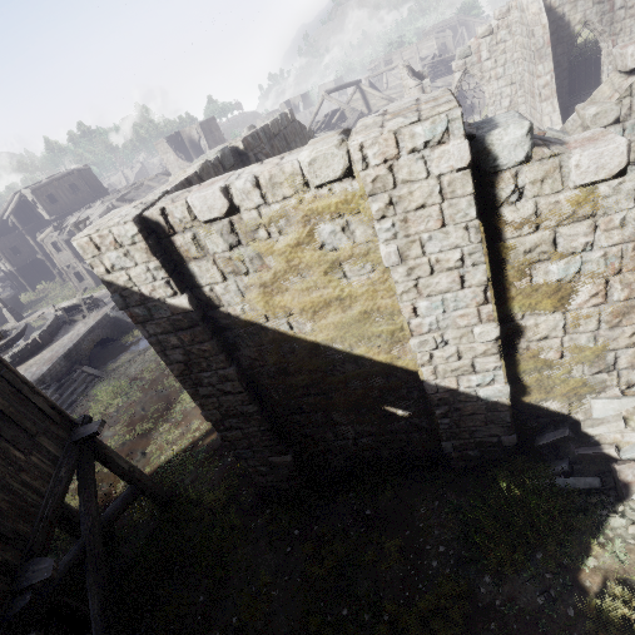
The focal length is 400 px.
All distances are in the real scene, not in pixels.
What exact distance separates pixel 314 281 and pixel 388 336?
62.0 inches

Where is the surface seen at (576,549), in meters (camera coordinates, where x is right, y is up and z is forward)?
(3.77, -3.37, 5.51)

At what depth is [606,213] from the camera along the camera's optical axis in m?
5.09

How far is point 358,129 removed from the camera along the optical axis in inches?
207

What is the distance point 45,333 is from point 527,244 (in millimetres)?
25831

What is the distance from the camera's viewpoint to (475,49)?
19887 mm

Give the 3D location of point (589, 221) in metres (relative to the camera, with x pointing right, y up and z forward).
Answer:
(3.58, 1.26, 5.18)

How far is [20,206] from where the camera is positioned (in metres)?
44.6

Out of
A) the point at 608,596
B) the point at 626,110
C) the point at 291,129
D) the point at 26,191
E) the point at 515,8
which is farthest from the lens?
the point at 26,191

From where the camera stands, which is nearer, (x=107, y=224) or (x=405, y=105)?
(x=405, y=105)

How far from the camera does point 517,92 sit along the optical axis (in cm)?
2036

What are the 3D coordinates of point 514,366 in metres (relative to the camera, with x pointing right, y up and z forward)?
(3.35, -0.84, 6.64)

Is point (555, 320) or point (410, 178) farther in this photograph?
point (555, 320)

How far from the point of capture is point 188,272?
22.4ft

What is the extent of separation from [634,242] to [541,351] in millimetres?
2022

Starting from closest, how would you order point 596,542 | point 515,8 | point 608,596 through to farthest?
1. point 608,596
2. point 596,542
3. point 515,8

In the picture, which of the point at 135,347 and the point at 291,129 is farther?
the point at 135,347

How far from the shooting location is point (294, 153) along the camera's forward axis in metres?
5.83

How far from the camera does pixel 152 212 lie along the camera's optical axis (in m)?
6.29

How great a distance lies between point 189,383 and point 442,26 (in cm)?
9827

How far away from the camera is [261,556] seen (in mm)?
8968

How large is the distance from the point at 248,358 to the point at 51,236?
3334 centimetres

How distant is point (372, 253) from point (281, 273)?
1498mm
